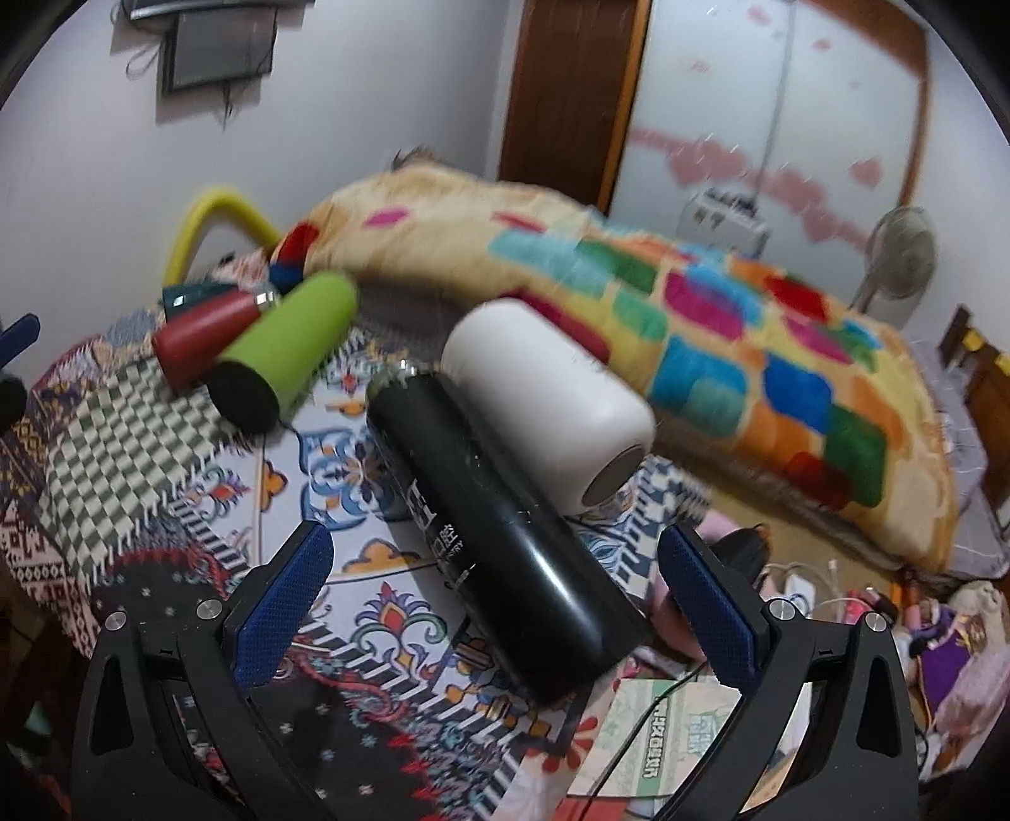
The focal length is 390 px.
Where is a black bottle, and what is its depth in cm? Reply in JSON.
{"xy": [552, 614], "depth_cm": 13.4}
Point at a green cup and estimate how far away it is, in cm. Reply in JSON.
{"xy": [261, 374], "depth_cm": 21.9}
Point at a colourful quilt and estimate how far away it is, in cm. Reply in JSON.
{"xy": [805, 389], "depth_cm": 48.4}
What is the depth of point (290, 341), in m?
0.255
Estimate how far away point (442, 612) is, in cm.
18.5
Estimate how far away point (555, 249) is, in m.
0.558
